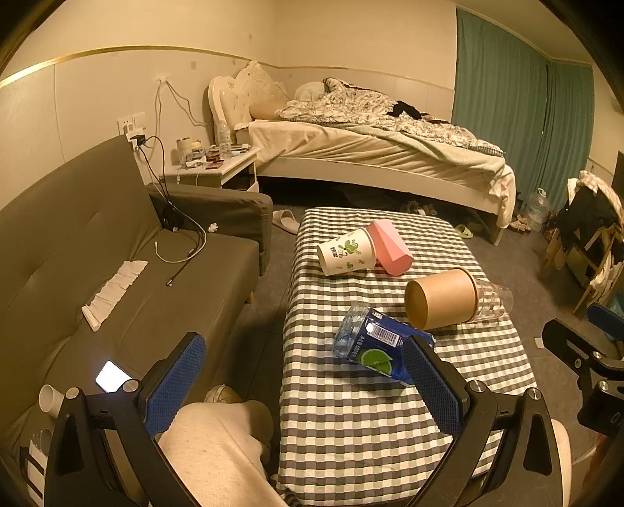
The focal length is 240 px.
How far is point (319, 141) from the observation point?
129.9 cm

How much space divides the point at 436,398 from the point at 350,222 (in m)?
0.484

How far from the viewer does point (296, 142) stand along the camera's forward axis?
1.331 meters

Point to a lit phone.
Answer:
(113, 375)

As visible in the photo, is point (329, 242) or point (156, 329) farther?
point (156, 329)

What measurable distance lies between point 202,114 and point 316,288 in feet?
4.664

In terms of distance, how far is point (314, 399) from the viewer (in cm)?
24.2

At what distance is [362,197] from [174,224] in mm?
1349

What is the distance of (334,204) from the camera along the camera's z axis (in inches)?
66.58

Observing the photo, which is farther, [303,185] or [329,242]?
[303,185]

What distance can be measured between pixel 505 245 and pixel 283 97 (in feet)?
8.301

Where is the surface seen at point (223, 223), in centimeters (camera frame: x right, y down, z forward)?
(-29.5, -15.9, 84.6)

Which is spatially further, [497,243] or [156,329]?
[497,243]

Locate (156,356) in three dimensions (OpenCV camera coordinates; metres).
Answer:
(-0.355, 0.218, 0.472)

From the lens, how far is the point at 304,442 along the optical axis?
0.202 meters

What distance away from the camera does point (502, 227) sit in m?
1.252

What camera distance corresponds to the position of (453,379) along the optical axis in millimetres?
68

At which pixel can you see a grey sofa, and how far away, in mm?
(97,249), 587 mm

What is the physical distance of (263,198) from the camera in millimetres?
803
